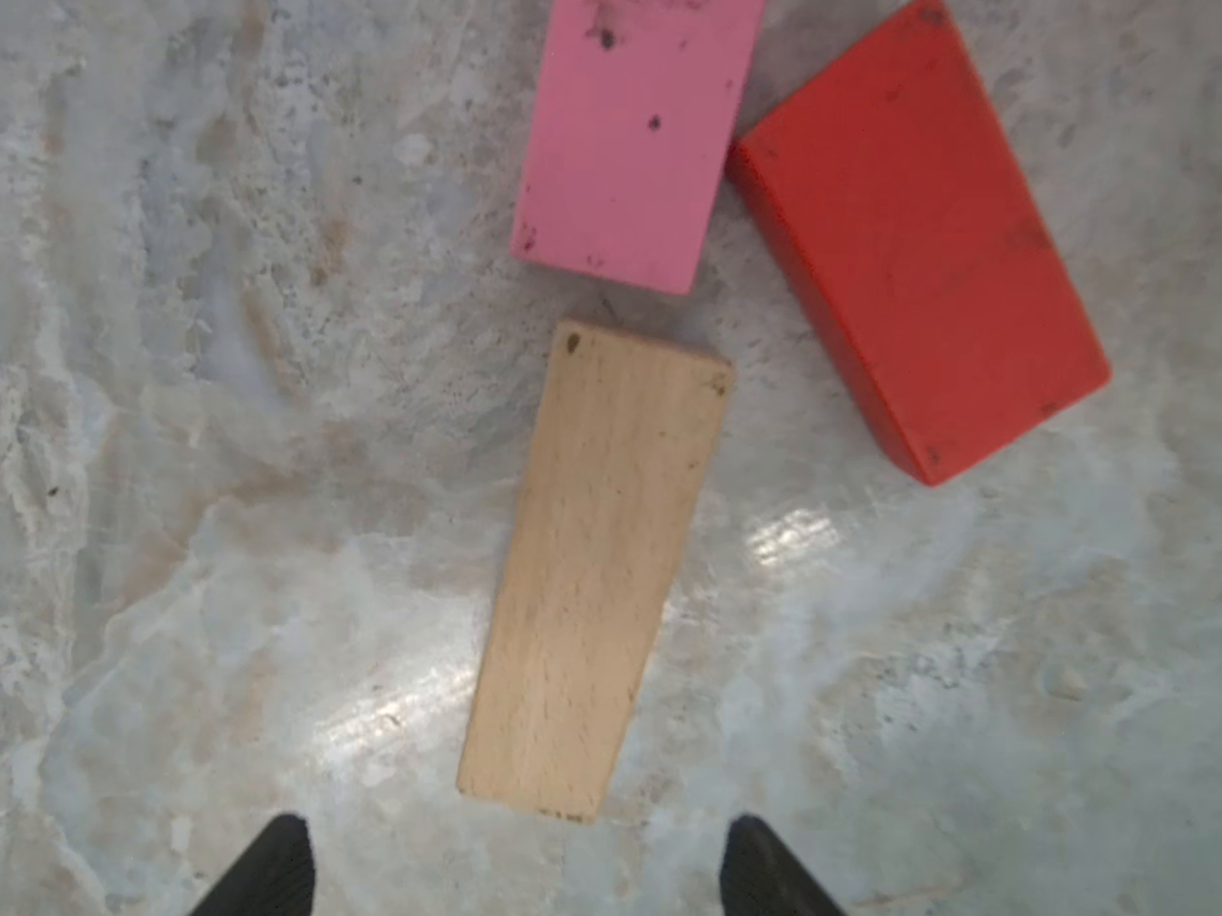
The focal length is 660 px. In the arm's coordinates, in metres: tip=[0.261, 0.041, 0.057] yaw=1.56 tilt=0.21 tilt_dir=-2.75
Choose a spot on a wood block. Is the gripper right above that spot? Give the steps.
Wood block: at (595, 570)
Going straight down, the gripper lands at: (542, 701)
Offset right in the image: about 0.009 m
Offset up in the image: about 0.027 m
Image right, in the arm's axes = (cos(yaw), sin(yaw)) = (cos(1.56), sin(1.56)) = (0.011, 1.000)
Image up, in the arm's axes = (-sin(yaw), cos(yaw)) = (-1.000, 0.011)
Move = offset right * image right + offset up * image up = 0.009 * (0.011, 1.000) + 0.027 * (-1.000, 0.011) = (-0.027, 0.009) m
Goal = tip + move = (0.261, 0.041) + (-0.027, 0.009) = (0.234, 0.050) m
Distance to move = sqrt((-0.027)^2 + 0.009^2) = 0.028 m
Lined up (within 0.02 m)? 0.028 >= 0.02, so no
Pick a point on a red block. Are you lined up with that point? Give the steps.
Red block: at (917, 232)
Going straight down, the gripper lands at: (542, 701)
Offset right in the image: about 0.055 m
Offset up in the image: about 0.082 m
Image right, in the arm's axes = (cos(yaw), sin(yaw)) = (cos(1.56), sin(1.56)) = (0.011, 1.000)
Image up, in the arm's axes = (-sin(yaw), cos(yaw)) = (-1.000, 0.011)
Move = offset right * image right + offset up * image up = 0.055 * (0.011, 1.000) + 0.082 * (-1.000, 0.011) = (-0.081, 0.056) m
Goal = tip + move = (0.261, 0.041) + (-0.081, 0.056) = (0.180, 0.097) m
Distance to move = sqrt((-0.081)^2 + 0.056^2) = 0.098 m
Lined up (within 0.02 m)? 0.098 >= 0.02, so no
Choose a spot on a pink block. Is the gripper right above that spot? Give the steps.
Pink block: at (647, 82)
Going straight down, the gripper lands at: (542, 701)
Offset right in the image: about 0.014 m
Offset up in the image: about 0.100 m
Image right, in the arm's axes = (cos(yaw), sin(yaw)) = (cos(1.56), sin(1.56)) = (0.011, 1.000)
Image up, in the arm's axes = (-sin(yaw), cos(yaw)) = (-1.000, 0.011)
Move = offset right * image right + offset up * image up = 0.014 * (0.011, 1.000) + 0.100 * (-1.000, 0.011) = (-0.100, 0.015) m
Goal = tip + move = (0.261, 0.041) + (-0.100, 0.015) = (0.161, 0.056) m
Distance to move = sqrt((-0.100)^2 + 0.015^2) = 0.101 m
Lined up (within 0.02 m)? 0.101 >= 0.02, so no
